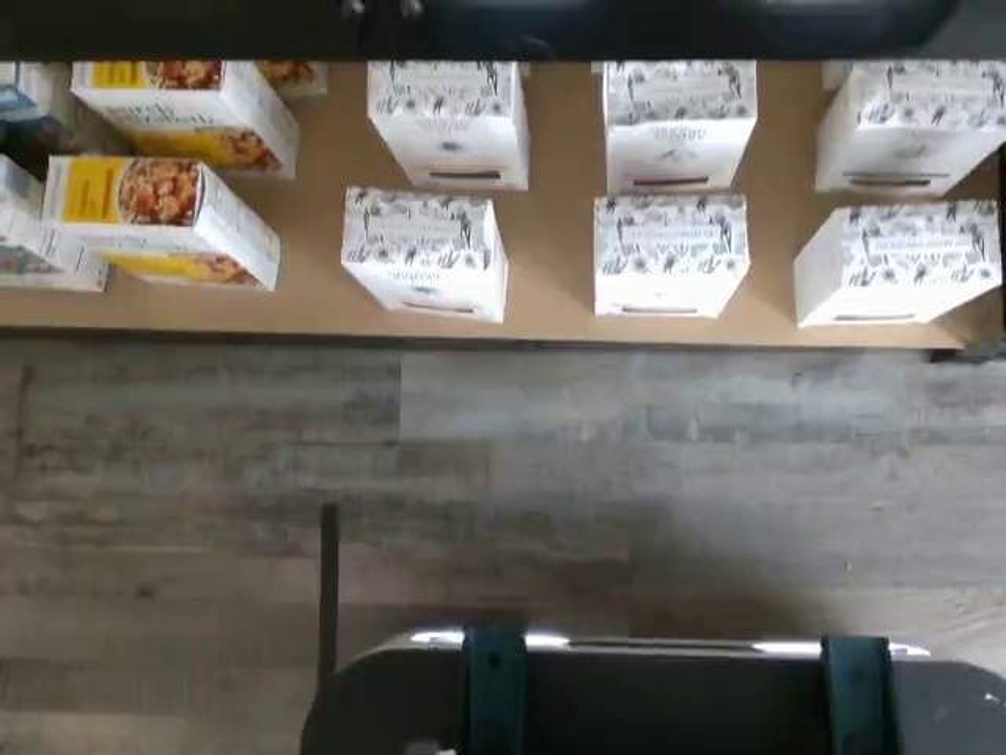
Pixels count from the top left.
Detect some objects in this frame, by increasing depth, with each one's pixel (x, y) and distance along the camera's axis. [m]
1. white patterned box: [893, 263]; 0.743 m
2. white patterned box: [687, 257]; 0.760 m
3. white patterned box: [892, 126]; 0.770 m
4. white patterned box: [412, 252]; 0.776 m
5. white yellow food box: [157, 219]; 0.779 m
6. white patterned box: [671, 126]; 0.788 m
7. white patterned box: [451, 125]; 0.819 m
8. white yellow food box: [217, 114]; 0.834 m
9. white yellow food box: [40, 110]; 0.840 m
10. white yellow food box: [32, 255]; 0.866 m
11. white yellow food box: [291, 79]; 0.969 m

